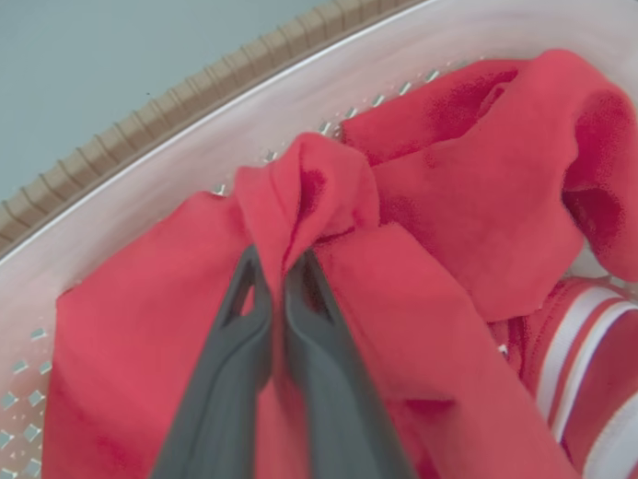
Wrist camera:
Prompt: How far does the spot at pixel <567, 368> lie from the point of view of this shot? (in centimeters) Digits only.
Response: 18

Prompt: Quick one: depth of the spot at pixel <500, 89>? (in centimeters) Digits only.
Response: 16

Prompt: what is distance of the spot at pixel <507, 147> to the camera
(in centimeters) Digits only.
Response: 14

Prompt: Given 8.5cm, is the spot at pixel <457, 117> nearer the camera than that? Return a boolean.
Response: false

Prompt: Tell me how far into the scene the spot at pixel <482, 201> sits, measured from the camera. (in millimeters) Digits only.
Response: 148

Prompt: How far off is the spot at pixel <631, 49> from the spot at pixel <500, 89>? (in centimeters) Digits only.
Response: 4

